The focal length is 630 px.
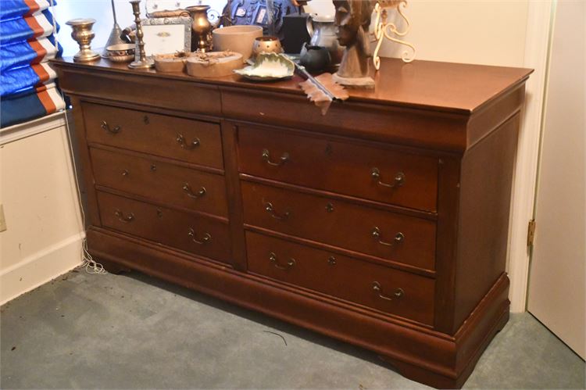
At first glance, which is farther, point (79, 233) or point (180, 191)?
point (79, 233)

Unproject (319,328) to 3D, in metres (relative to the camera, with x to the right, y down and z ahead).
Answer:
(0.09, 0.45, 2.13)

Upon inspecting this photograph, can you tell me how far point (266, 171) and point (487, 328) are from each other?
2.95 feet

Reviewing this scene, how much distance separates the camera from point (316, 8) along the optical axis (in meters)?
2.39

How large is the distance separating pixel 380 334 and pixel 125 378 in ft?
2.74

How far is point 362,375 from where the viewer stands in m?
2.02

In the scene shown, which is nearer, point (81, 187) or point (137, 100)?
point (137, 100)

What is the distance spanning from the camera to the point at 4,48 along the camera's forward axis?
2.38 m

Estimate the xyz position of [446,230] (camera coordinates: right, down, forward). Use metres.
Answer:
(0.43, 0.10, 1.78)

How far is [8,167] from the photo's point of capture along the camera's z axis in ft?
8.13

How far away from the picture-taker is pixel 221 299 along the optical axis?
2387 mm

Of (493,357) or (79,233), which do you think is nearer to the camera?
(493,357)

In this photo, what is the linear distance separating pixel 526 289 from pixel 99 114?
1741 millimetres

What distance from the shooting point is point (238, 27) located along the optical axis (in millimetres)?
2357

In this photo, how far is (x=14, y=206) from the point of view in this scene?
2.53m

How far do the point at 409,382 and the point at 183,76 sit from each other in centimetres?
124

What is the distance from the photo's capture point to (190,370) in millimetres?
2082

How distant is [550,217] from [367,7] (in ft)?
3.09

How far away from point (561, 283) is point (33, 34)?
2134mm

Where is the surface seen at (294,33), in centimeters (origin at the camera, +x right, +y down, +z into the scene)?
(1, -57, 225)

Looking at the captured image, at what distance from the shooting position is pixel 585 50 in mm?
1869
